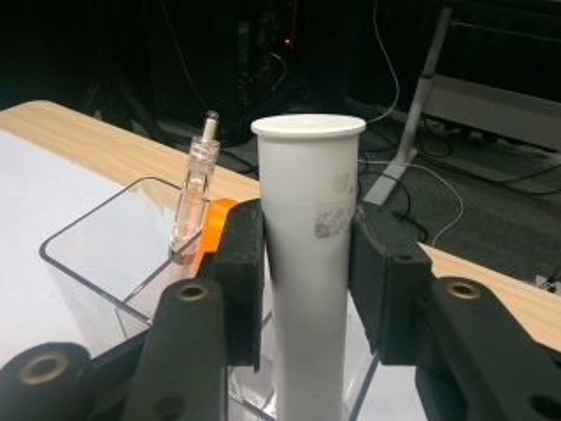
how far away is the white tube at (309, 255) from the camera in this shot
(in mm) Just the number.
91

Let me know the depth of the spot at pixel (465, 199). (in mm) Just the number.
1471

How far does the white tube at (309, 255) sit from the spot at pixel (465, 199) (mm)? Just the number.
1548

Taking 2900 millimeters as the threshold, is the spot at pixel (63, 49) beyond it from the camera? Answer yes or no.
no

